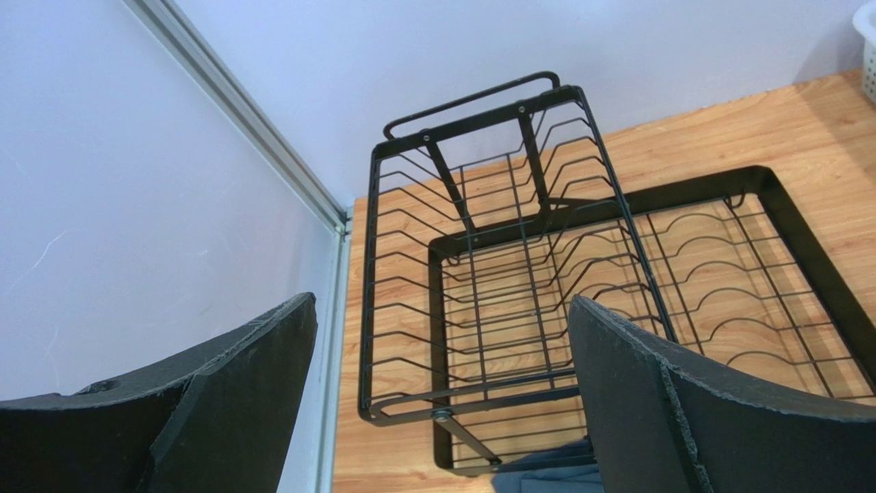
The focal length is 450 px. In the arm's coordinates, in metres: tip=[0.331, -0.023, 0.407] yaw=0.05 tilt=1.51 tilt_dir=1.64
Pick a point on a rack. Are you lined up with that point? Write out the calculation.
Rack: at (509, 231)
Where the gripper would land if lowered vertically: (562, 485)
Offset right in the image ≈ -0.021 m
Offset up in the image ≈ 0.294 m
Image right, in the arm's axes = (cos(yaw), sin(yaw)) = (cos(0.05), sin(0.05)) = (0.999, 0.050)
Image up, in the arm's axes = (-sin(yaw), cos(yaw)) = (-0.050, 0.999)
Move = offset right * image right + offset up * image up = -0.021 * (0.999, 0.050) + 0.294 * (-0.050, 0.999) = (-0.036, 0.293) m
New position = tip + move = (0.331, -0.023) + (-0.036, 0.293) = (0.295, 0.270) m
Length of the move = sqrt((-0.036)^2 + 0.293^2) = 0.295 m
Lined up (within 0.02 m)? 0.295 >= 0.02, so no
